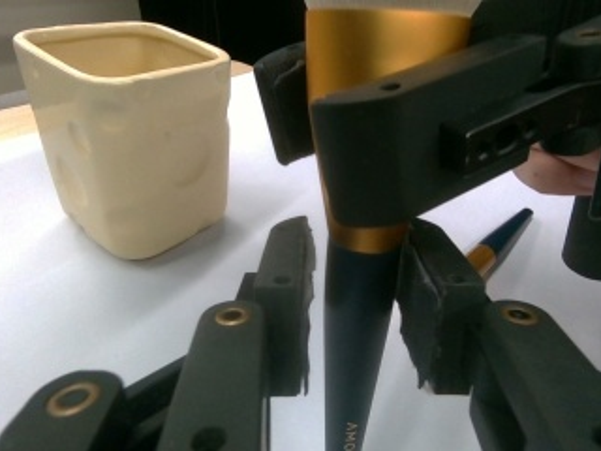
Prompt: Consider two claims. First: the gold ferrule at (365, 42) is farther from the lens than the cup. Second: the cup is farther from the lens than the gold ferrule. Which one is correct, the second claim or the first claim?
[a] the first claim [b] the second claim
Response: [b]

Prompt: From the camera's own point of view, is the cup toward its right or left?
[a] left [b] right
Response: [a]

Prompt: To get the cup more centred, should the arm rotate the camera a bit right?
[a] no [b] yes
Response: [a]

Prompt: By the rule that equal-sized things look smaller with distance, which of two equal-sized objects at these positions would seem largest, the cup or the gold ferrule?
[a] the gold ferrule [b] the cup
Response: [a]

